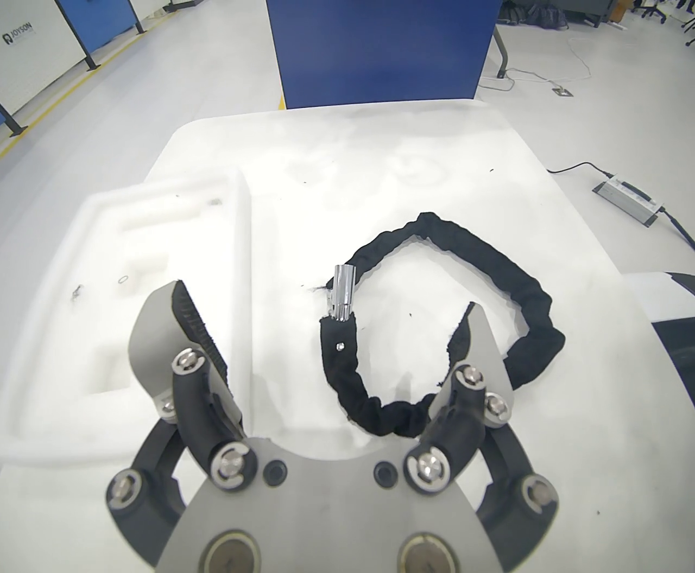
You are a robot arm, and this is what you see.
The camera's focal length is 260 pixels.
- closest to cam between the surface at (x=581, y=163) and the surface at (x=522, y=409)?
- The surface at (x=522, y=409).
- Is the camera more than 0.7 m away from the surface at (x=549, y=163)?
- Yes.
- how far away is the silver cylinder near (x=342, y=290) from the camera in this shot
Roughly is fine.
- ~0.2 m.
